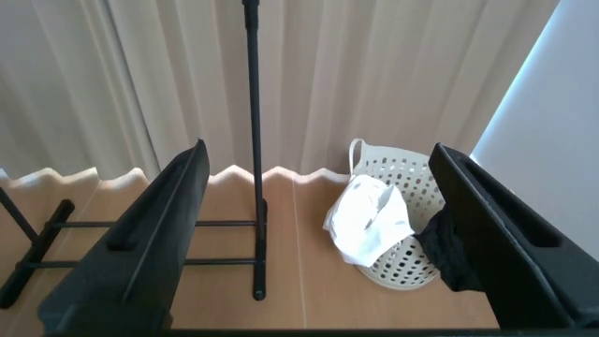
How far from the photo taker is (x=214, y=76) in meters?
1.089

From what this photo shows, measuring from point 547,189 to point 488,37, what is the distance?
573mm

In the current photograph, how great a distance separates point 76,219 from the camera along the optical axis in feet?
3.751

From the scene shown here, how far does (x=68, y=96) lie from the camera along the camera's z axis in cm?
104.7

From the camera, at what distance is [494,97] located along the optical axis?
1230mm

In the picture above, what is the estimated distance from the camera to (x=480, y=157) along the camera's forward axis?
1.372 m

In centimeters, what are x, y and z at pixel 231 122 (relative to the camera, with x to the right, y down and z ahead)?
(-26.8, -19.2, 123.4)

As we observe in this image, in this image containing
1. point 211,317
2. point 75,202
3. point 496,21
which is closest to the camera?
point 211,317

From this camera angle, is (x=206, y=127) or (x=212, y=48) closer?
(x=212, y=48)

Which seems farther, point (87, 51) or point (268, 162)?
point (268, 162)

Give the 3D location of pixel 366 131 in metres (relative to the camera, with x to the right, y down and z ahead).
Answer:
(0.288, -0.159, 1.272)

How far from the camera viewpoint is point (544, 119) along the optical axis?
1066mm

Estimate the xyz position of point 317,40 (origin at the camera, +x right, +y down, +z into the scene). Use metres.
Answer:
(0.067, -0.428, 1.004)

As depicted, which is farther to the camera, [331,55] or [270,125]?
[270,125]

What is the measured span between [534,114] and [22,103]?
1833 mm

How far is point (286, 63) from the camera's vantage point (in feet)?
3.587

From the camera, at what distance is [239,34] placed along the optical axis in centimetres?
97.7

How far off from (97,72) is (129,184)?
1.569ft

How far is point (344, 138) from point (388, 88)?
0.265 meters

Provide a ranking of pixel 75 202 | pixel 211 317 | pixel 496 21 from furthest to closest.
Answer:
pixel 75 202
pixel 496 21
pixel 211 317

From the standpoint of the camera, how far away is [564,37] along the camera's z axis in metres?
0.997

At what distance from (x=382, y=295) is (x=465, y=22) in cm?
95.9

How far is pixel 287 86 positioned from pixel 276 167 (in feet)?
1.323
